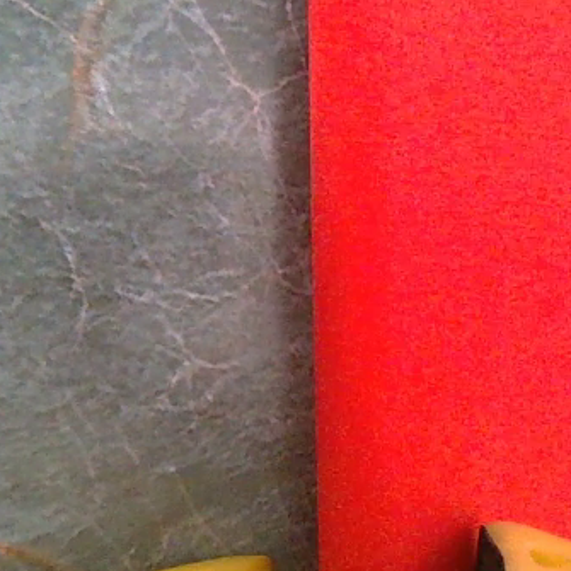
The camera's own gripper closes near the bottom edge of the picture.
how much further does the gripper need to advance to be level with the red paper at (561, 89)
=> 3.2 centimetres
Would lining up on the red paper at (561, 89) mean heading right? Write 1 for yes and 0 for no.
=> 1
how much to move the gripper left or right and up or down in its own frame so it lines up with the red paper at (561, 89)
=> right: 2.7 centimetres, up: 5.9 centimetres
